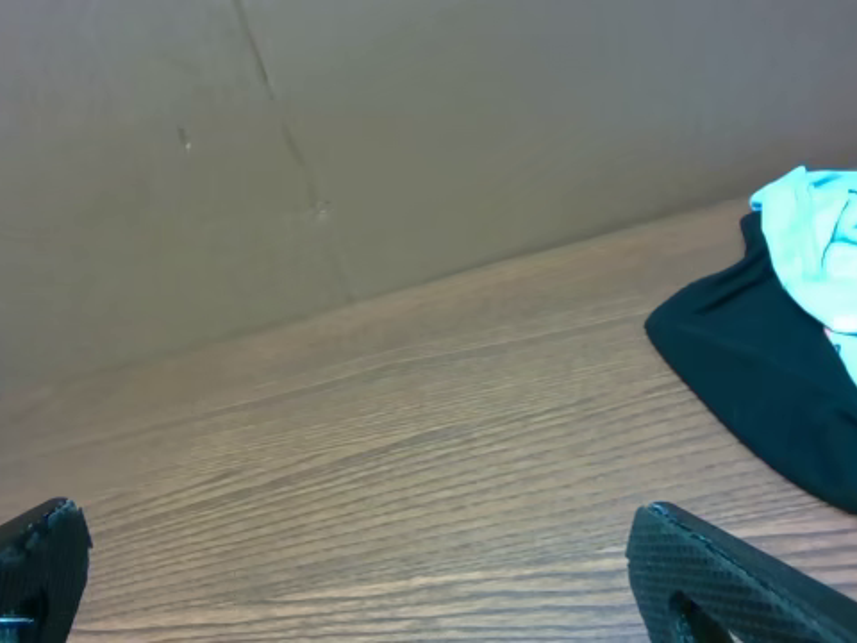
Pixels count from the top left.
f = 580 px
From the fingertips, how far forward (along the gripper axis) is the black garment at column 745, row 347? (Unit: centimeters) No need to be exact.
25 centimeters.
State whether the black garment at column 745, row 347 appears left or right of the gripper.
Right.
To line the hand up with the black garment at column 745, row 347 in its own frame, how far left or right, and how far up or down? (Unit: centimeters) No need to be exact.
Right by 24 centimeters; down by 9 centimeters.
